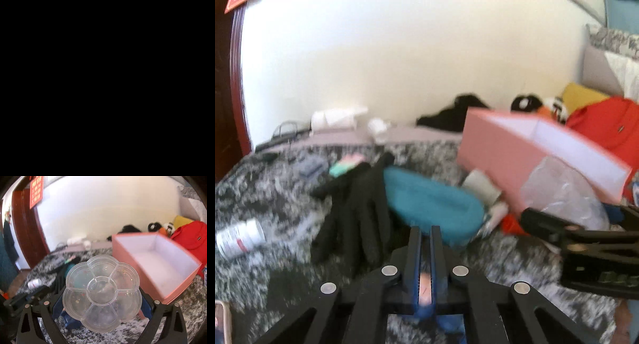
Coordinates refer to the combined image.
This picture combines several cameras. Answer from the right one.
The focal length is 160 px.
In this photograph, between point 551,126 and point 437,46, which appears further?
point 437,46

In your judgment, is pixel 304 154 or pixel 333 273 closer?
pixel 333 273

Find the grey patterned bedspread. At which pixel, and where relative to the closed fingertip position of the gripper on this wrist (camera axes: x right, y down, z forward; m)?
[281,264], offset (-0.192, 0.078, 0.048)

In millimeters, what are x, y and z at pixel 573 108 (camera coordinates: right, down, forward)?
(706, -344, 671)

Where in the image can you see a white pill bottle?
(240, 238)

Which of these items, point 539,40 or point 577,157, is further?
point 539,40

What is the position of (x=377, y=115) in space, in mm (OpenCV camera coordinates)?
(-190, -245, 690)

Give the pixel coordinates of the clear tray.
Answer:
(562,192)

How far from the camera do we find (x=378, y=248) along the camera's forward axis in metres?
0.20

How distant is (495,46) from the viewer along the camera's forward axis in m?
0.60

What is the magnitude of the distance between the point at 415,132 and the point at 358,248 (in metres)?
0.46

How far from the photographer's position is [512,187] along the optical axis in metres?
0.32

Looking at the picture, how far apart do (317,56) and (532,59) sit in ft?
2.97

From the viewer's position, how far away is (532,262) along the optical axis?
0.22m

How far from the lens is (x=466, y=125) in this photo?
395mm

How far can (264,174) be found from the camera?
0.34m

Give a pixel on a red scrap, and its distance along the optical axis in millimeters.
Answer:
(511, 225), 271 millimeters

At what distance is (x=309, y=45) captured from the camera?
477 mm

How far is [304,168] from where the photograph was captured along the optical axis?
0.34 m

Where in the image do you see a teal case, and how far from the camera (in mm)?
(432, 203), 214 mm

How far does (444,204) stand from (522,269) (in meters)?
0.14

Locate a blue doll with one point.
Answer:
[425,288]

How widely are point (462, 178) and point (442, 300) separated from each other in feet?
1.11
